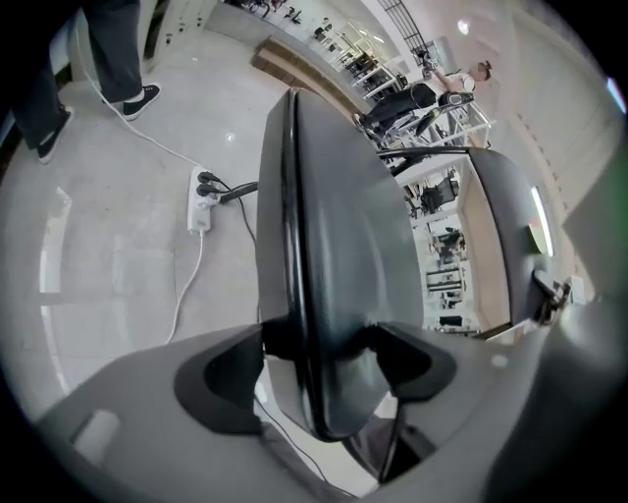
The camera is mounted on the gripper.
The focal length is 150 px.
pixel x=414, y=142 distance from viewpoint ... 5 ft.
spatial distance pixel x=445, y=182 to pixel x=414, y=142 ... 3 ft.
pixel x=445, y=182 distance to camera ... 6 ft.
